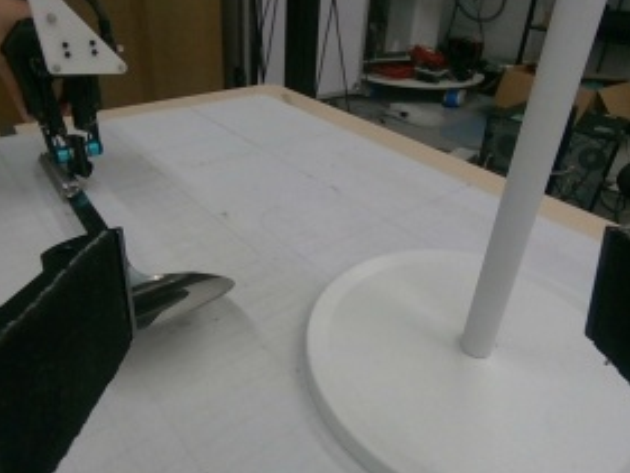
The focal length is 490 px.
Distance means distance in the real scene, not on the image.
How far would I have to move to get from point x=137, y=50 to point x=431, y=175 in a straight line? 1.65 m
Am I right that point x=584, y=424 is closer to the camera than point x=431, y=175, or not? yes
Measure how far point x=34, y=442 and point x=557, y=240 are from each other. 0.44 m
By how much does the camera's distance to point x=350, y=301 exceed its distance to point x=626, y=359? 0.24 m
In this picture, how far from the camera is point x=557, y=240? 0.43 m
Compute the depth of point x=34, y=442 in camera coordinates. 0.06 m
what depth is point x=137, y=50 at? 1.83 m
